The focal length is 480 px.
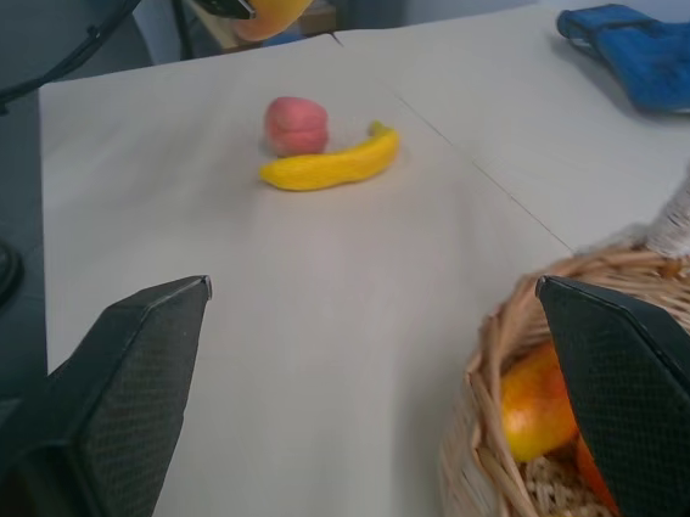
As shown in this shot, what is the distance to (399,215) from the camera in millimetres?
412

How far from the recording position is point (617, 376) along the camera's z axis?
0.242ft

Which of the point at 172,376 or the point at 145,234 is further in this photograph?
the point at 145,234

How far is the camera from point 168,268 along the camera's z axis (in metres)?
0.363

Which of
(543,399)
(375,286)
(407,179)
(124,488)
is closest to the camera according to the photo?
(124,488)

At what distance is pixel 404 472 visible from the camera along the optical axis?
0.258m

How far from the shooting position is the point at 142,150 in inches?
18.36

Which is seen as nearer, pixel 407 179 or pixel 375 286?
pixel 375 286

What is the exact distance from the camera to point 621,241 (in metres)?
0.257

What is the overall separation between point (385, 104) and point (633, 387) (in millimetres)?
513

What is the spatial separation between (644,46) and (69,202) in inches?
26.24

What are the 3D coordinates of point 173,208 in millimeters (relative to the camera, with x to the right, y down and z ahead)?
(-146, -43, 409)

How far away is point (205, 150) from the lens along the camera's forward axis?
0.469 m

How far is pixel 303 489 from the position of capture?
9.93 inches

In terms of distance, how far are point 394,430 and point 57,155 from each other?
1.320 ft

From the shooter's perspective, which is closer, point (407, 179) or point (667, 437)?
point (667, 437)

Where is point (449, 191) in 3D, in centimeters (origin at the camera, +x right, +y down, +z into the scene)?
(9.6, -6.2, 43.9)

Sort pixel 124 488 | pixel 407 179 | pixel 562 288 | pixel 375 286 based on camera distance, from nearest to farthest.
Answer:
pixel 124 488 → pixel 562 288 → pixel 375 286 → pixel 407 179

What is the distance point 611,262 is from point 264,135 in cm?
35.0

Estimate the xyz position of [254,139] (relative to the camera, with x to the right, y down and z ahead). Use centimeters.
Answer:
(-9.1, -12.0, 48.3)

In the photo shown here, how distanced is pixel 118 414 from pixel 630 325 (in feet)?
0.243

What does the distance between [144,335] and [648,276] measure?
0.274 metres

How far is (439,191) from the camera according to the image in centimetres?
43.9
